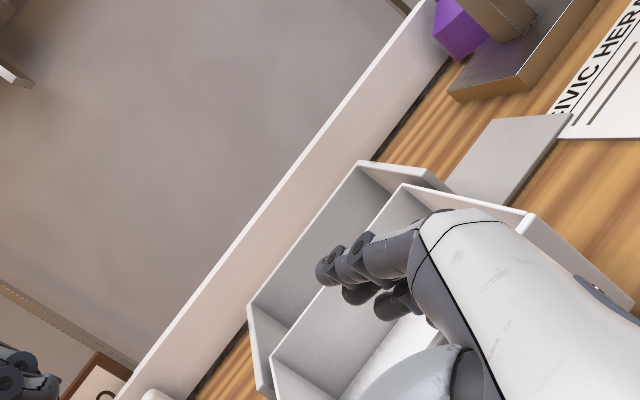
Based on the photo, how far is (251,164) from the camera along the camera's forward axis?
193.2 cm

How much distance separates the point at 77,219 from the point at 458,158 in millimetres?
1691

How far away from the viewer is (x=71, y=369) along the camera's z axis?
189.2 centimetres

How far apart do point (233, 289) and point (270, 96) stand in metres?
1.272

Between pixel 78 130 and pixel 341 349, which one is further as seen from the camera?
pixel 78 130

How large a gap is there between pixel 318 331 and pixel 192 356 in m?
0.468

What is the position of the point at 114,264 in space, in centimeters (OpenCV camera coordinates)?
(-80.4, 25.2, 187.6)

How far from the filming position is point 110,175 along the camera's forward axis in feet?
6.020

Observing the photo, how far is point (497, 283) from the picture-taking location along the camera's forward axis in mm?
100

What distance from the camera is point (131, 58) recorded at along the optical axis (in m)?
1.800

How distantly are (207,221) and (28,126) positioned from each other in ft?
2.403

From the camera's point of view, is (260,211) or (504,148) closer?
(504,148)

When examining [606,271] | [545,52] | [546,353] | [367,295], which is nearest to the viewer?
[546,353]

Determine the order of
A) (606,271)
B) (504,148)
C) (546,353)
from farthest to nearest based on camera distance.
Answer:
(504,148) > (606,271) > (546,353)

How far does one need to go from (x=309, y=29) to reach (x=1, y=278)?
1.517 m

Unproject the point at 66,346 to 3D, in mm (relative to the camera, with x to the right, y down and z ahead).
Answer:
(-993, 574, 1878)

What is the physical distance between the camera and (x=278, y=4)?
1.879 m

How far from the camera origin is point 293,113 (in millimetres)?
1940

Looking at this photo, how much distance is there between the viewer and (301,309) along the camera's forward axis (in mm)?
518

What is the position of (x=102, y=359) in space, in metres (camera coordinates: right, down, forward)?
(-0.354, 0.259, 0.779)

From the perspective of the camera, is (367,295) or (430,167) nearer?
(367,295)

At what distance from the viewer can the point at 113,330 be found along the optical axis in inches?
75.01

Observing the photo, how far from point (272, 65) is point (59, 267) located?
113.5 cm
